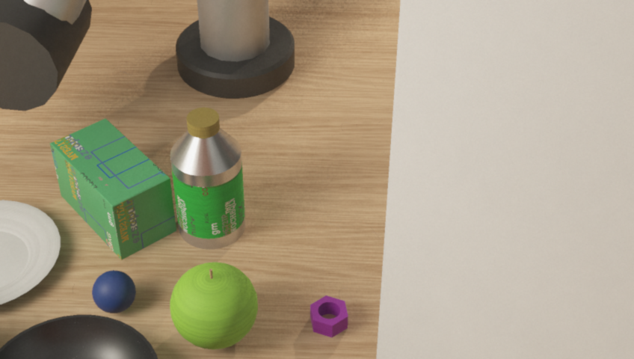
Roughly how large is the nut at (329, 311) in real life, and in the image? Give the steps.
Actual span ≈ 3.8 cm
Opposite edges: (329, 296), (329, 336)
Apparent span = 336 - 296 = 40 px
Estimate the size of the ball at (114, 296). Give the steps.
Actual span ≈ 3.9 cm
Opposite edges: (114, 270), (114, 313)
Apparent span = 313 - 270 = 43 px
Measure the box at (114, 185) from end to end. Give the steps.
Actual span ≈ 14.1 cm
Opposite edges: (67, 135), (163, 237)
Apparent span = sqrt((163 - 67)^2 + (237 - 135)^2) = 140 px
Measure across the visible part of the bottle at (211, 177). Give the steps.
Actual span ≈ 6.5 cm
Opposite edges: (173, 180), (242, 176)
Apparent span = sqrt((242 - 173)^2 + (180 - 176)^2) = 69 px
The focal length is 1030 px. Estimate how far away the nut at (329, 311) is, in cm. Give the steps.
Distance from the camera = focal length * actual span / apparent span = 1030 * 3.8 / 40 = 97.8 cm
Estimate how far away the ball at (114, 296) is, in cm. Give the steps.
Distance from the camera = focal length * actual span / apparent span = 1030 * 3.9 / 43 = 93.4 cm
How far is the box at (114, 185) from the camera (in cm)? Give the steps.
Distance from the camera = focal length * actual span / apparent span = 1030 * 14.1 / 140 = 103.7 cm
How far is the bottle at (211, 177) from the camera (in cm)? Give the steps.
Distance from the camera = focal length * actual span / apparent span = 1030 * 6.5 / 69 = 97.0 cm
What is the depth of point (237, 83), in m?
1.187
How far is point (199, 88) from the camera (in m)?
1.206
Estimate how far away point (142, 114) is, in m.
1.183
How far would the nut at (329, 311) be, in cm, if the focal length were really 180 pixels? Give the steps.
Distance from the camera = focal length * actual span / apparent span = 180 * 3.8 / 40 = 17.1 cm
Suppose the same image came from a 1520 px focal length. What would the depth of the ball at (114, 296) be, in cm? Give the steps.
Distance from the camera = focal length * actual span / apparent span = 1520 * 3.9 / 43 = 137.9 cm
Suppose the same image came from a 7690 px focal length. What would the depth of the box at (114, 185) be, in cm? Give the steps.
Distance from the camera = focal length * actual span / apparent span = 7690 * 14.1 / 140 = 774.5 cm
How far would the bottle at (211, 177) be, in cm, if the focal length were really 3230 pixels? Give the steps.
Distance from the camera = focal length * actual span / apparent span = 3230 * 6.5 / 69 = 304.3 cm
